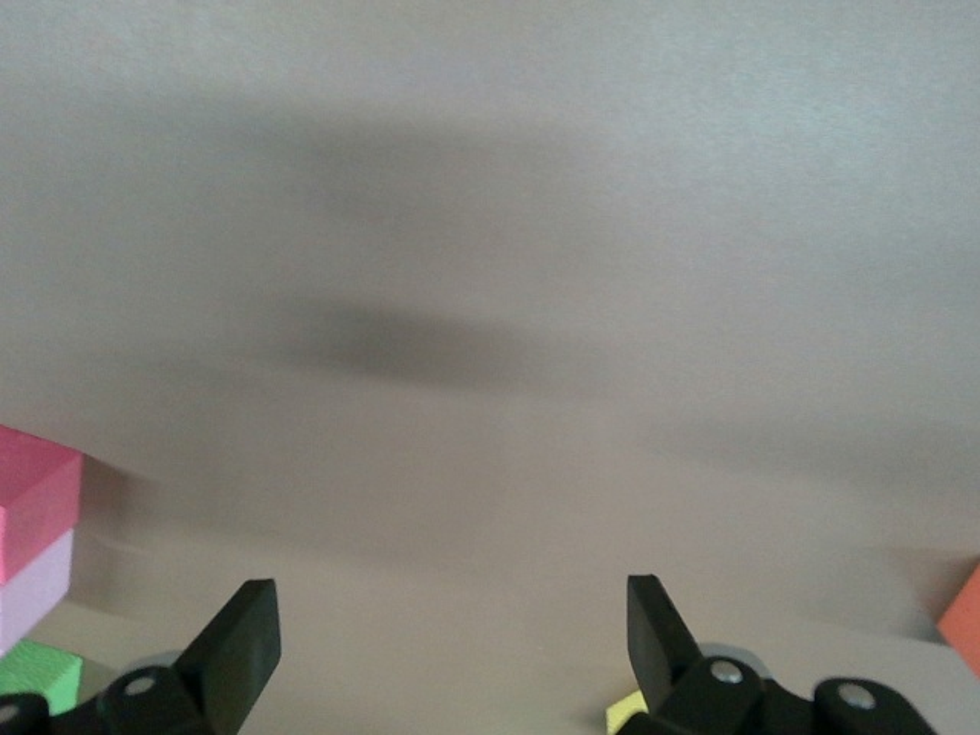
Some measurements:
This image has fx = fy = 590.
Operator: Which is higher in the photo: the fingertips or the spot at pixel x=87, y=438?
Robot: the spot at pixel x=87, y=438
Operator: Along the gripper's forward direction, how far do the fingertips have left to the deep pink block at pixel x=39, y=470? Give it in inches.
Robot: roughly 7.4 in
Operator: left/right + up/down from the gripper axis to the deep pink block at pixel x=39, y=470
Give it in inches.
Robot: 10.2 in left, 0.9 in down
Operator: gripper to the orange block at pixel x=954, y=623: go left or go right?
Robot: right
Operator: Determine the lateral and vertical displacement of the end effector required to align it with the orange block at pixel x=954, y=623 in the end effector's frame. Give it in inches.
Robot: 11.5 in right, 4.6 in down
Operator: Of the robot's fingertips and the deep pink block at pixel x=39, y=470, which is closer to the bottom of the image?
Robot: the robot's fingertips
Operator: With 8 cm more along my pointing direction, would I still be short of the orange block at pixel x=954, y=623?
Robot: yes
